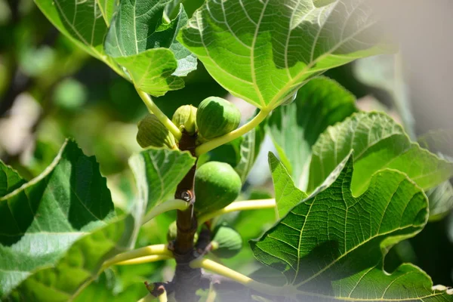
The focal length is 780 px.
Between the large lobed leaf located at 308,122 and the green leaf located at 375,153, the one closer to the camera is the green leaf.
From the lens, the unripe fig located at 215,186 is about 508 mm away.
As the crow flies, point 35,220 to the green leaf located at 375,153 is 257 mm.
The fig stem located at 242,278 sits 498 mm from the camera.
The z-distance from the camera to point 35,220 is 459 mm.
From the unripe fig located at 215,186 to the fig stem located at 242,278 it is 61 mm.
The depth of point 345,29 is 450 mm.
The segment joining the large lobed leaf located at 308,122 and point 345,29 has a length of 233 mm.
